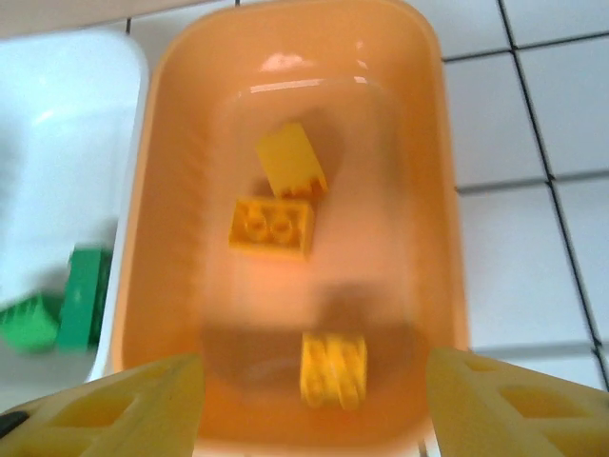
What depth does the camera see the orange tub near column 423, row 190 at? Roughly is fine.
Approx. 21 cm

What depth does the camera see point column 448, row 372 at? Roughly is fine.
Approx. 8 cm

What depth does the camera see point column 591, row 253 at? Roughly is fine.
Approx. 22 cm

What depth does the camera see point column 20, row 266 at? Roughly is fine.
Approx. 27 cm

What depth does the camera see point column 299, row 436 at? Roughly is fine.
Approx. 17 cm

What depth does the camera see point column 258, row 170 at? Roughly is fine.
Approx. 26 cm

